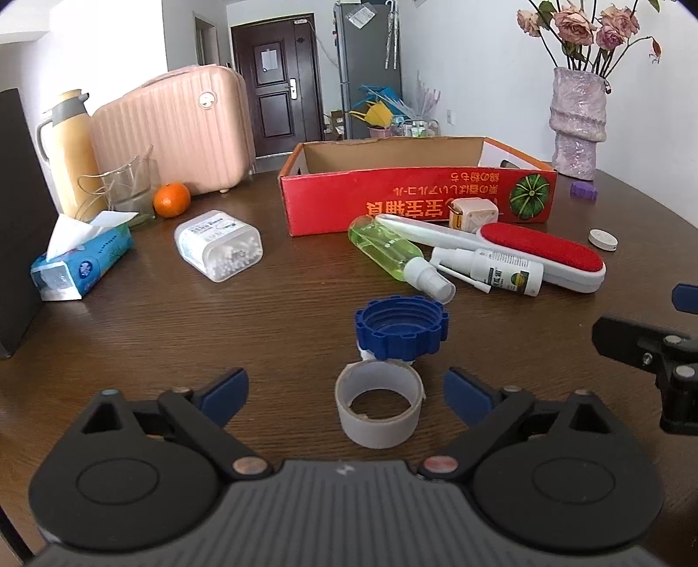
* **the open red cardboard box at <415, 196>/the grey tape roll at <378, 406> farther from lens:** The open red cardboard box
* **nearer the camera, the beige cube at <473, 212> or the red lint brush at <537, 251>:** The red lint brush
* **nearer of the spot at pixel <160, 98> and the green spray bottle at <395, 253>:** The green spray bottle at <395, 253>
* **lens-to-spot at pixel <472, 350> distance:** 206 millimeters
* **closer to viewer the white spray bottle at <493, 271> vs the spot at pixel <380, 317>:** The spot at pixel <380, 317>
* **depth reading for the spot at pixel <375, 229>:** 295 millimeters
